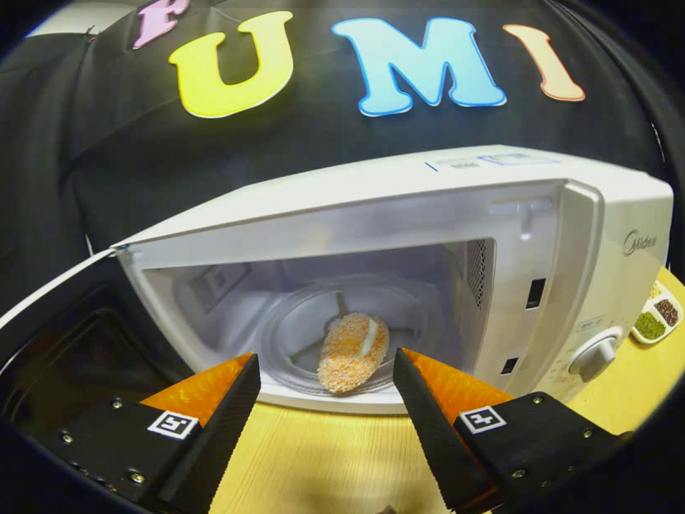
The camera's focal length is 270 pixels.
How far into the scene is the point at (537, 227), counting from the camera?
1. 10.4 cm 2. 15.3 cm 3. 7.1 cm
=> 1
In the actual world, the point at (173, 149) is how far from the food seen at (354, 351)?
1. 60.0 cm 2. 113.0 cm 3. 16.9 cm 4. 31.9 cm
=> 1
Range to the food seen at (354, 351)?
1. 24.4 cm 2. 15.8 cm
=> 1
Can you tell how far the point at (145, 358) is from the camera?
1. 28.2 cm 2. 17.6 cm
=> 2
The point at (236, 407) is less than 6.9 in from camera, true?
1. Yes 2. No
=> 1
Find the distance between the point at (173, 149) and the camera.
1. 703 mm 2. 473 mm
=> 2
